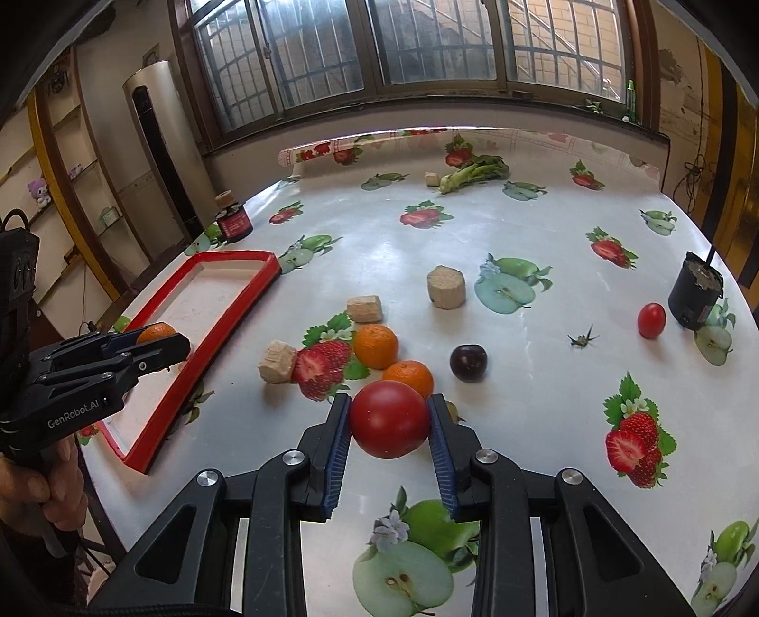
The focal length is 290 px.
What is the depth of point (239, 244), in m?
0.45
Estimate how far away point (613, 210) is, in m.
0.35
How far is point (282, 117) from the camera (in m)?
1.36
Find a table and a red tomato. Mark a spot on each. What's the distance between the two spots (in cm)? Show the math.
Table: at (545, 379), depth ≈ 19.7 cm
Red tomato: at (390, 418), depth ≈ 10.6 cm
Offset in the image plane ≈ 11.9 cm
Depth offset = 19.7 − 10.6 = 9.1 cm
Straight-line distance = √(offset in the image plane² + depth offset²) = √(11.9² + 9.1²) = 15.0 cm
